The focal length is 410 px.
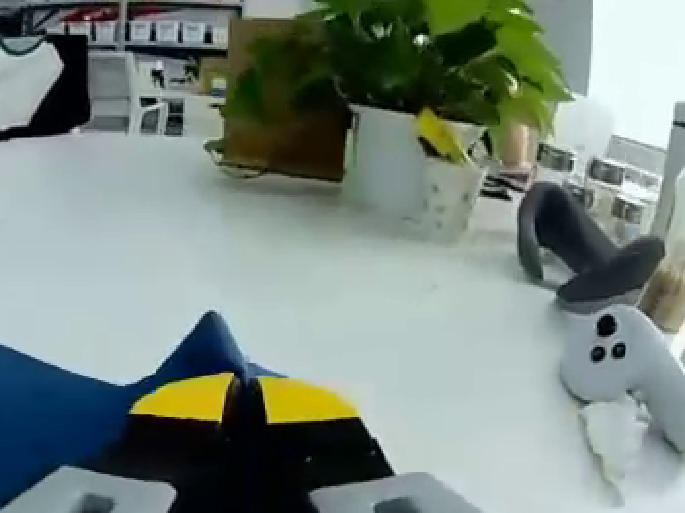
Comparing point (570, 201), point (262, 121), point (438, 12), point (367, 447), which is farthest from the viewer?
point (262, 121)

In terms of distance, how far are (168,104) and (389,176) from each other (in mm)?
2493

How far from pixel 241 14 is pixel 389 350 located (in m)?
5.014

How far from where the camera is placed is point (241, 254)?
0.350 meters

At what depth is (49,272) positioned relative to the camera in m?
0.255

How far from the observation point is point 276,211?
18.51 inches

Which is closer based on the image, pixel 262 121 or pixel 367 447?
pixel 367 447

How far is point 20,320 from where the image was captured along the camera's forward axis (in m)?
0.196

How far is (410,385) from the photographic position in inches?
9.03

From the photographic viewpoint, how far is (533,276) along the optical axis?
0.388 meters

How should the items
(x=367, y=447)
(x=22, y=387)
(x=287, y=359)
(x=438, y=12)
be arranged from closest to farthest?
(x=367, y=447)
(x=22, y=387)
(x=287, y=359)
(x=438, y=12)

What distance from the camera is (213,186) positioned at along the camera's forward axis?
1.749 feet

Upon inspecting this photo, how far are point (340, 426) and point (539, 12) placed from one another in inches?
102.97

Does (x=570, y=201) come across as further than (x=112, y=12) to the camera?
No

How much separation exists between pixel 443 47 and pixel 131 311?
1.292 feet

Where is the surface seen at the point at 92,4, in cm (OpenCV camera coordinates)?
(-288.7, -299.8, 357.2)

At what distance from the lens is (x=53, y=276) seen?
0.251 meters

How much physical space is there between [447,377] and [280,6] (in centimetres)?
511.0

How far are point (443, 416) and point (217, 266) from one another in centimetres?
21.0

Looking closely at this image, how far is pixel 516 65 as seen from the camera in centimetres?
41.1

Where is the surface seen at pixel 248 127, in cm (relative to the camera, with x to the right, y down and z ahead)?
(-15.1, -21.1, 63.9)

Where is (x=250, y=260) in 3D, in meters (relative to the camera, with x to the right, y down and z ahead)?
(-0.077, 0.004, 0.345)

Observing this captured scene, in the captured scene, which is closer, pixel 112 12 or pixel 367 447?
pixel 367 447
